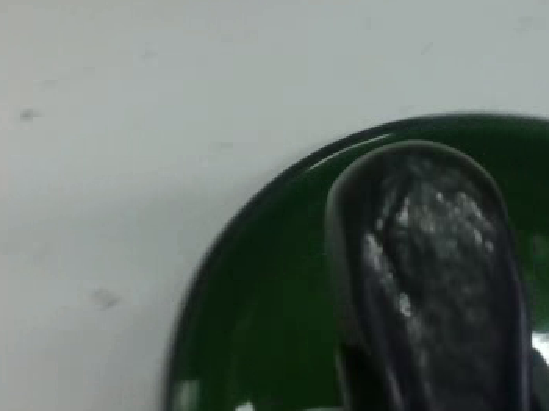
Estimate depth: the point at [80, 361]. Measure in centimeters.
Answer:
37.3
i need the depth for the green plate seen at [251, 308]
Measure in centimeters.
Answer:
35.9
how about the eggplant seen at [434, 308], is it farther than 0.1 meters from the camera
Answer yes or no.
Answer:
Yes
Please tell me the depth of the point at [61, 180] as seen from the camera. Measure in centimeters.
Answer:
41.1
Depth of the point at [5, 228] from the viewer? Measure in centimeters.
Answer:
40.3
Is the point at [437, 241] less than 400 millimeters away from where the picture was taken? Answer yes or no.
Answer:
Yes
